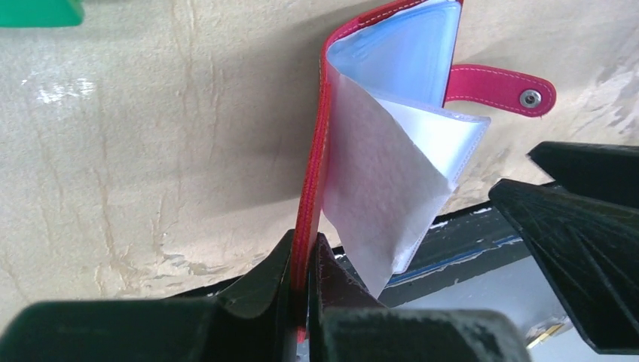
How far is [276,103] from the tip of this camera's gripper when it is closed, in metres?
0.064

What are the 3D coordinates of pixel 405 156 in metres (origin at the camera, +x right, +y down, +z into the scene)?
(0.026, -0.009, 0.104)

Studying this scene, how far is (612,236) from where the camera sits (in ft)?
0.400

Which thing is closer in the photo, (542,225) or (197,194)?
(542,225)

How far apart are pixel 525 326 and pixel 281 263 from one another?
2.163ft

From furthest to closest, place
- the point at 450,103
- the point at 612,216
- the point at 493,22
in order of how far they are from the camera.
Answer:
1. the point at 450,103
2. the point at 493,22
3. the point at 612,216

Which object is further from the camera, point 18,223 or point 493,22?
point 493,22

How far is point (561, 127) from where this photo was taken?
9.78 inches

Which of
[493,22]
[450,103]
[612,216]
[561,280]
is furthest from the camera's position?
[450,103]

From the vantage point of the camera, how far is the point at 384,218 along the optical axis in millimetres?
119

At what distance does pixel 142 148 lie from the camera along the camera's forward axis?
14.2 centimetres

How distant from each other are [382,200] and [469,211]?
0.193 meters

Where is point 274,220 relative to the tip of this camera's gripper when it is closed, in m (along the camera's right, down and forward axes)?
(-0.023, -0.002, 0.053)

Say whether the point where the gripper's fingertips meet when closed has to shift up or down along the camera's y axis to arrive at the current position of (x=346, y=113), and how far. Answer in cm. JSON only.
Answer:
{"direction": "up", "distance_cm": 4.9}

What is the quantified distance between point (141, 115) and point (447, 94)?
153 mm

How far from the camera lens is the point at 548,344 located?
0.617 m

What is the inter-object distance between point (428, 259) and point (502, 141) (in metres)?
0.122

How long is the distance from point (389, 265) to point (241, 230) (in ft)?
0.339

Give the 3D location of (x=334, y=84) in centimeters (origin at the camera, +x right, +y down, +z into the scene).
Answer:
(0.4, -3.5, 11.6)

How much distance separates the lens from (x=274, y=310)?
65 mm

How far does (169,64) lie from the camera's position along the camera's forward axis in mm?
125

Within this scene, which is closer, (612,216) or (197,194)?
(612,216)

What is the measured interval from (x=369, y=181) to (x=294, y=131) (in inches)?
2.47

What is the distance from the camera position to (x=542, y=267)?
148mm

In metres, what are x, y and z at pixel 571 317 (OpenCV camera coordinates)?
(0.108, 0.058, 0.140)

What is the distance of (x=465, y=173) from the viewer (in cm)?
24.0

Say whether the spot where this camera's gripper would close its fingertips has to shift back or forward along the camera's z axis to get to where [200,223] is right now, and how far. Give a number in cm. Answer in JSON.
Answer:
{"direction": "forward", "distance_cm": 3.3}
